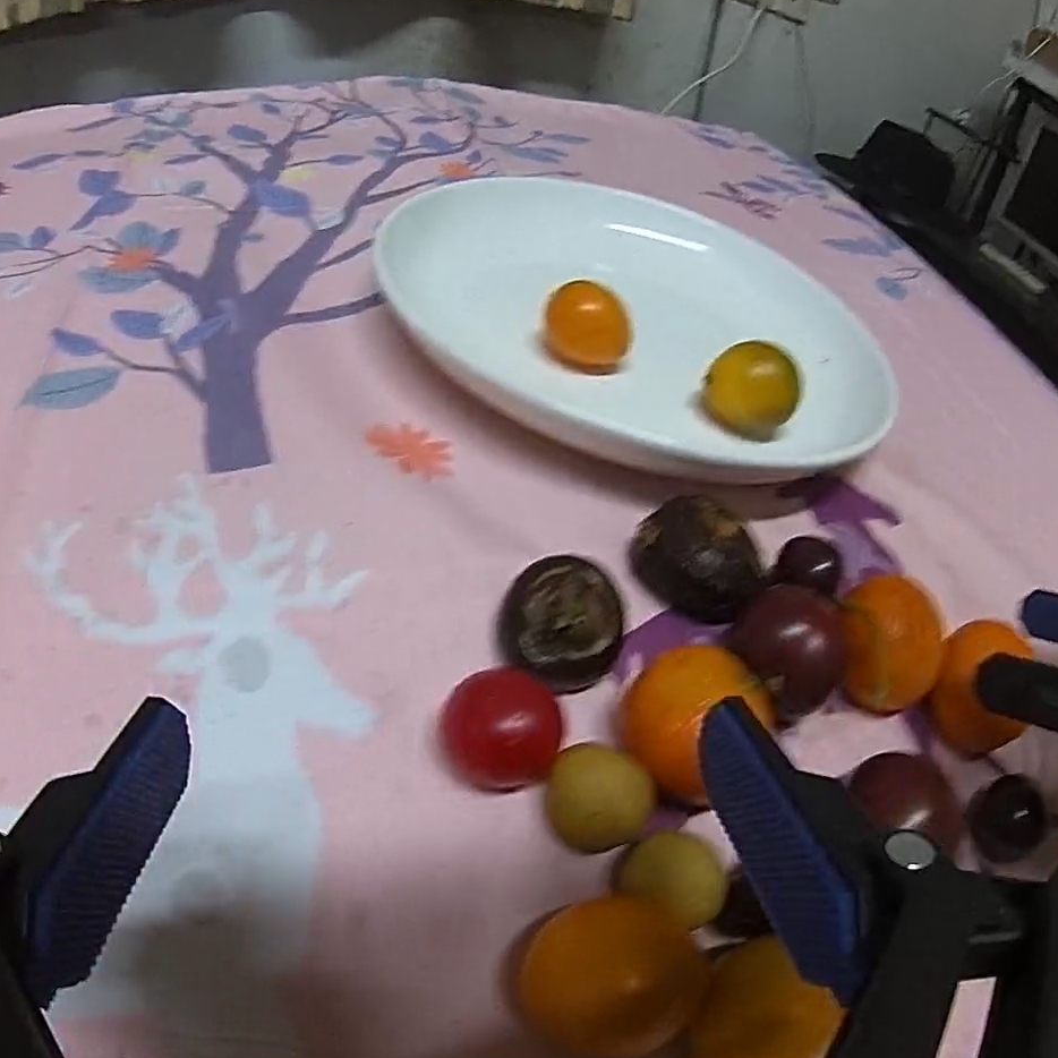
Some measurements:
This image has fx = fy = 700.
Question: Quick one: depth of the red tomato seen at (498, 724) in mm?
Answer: approximately 157 mm

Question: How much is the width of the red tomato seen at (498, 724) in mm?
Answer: approximately 29 mm

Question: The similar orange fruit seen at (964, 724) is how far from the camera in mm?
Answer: approximately 175 mm

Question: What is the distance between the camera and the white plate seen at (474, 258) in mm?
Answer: approximately 341 mm

